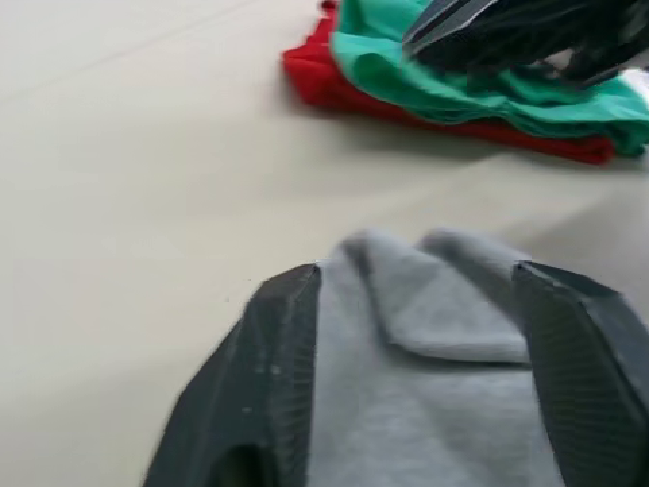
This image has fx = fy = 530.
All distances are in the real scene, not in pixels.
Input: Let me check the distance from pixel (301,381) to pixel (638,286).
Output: Going straight from pixel (301,381) to pixel (638,286) covers 21.4 centimeters.
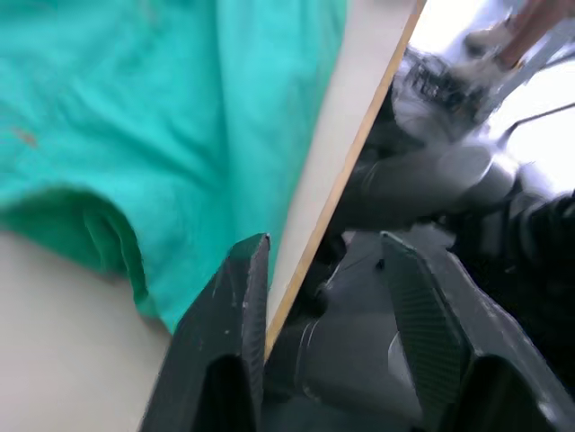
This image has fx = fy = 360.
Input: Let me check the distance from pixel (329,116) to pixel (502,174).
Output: Going straight from pixel (329,116) to pixel (502,174) covers 28.0 centimeters.
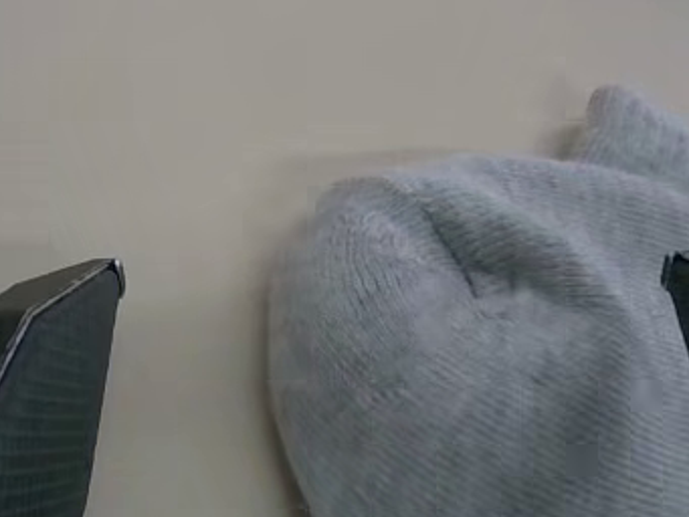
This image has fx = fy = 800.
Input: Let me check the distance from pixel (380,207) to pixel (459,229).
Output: Going straight from pixel (380,207) to pixel (459,229) covers 1.2 centimeters.
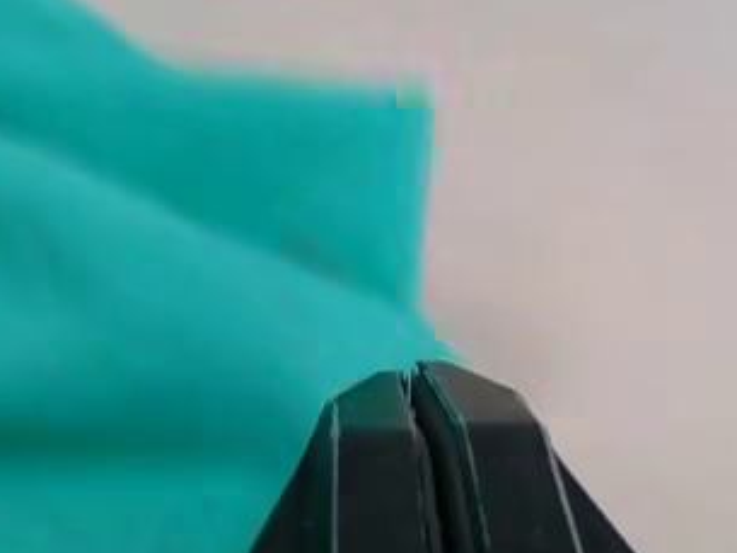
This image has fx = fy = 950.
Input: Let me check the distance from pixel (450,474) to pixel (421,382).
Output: Going straight from pixel (450,474) to pixel (421,382) covers 1.5 centimeters.
